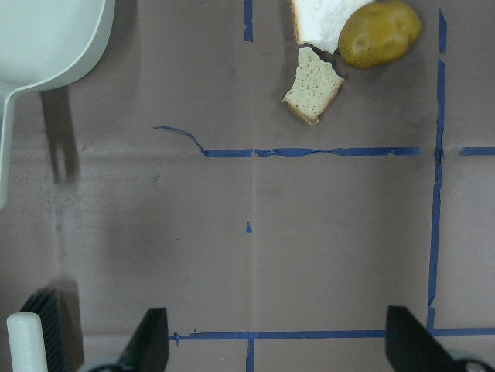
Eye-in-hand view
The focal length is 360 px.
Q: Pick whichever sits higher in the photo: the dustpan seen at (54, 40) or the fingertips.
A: the dustpan seen at (54, 40)
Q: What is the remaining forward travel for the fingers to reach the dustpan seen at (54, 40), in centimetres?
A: 29.4 centimetres
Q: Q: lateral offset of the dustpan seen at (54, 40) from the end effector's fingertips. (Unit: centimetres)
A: left: 24.7 centimetres
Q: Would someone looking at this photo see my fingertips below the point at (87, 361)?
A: no
